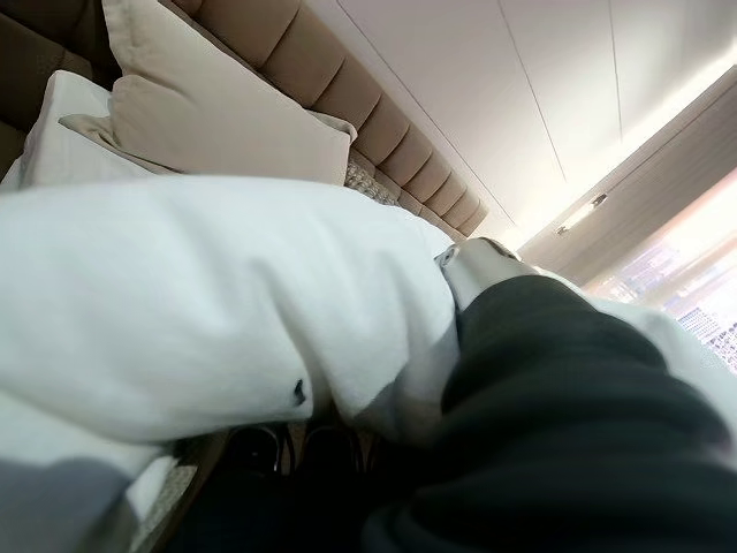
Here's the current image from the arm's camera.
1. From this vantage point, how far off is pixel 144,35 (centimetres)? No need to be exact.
The estimated depth of pixel 144,35 from the camera is 73 cm.
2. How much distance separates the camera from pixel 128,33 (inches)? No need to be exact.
The distance between the lens and pixel 128,33 is 28 in.
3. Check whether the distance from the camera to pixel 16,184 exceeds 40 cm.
Yep.
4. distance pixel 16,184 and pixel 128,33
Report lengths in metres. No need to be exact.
Measured point to point, pixel 16,184 and pixel 128,33 are 0.42 m apart.
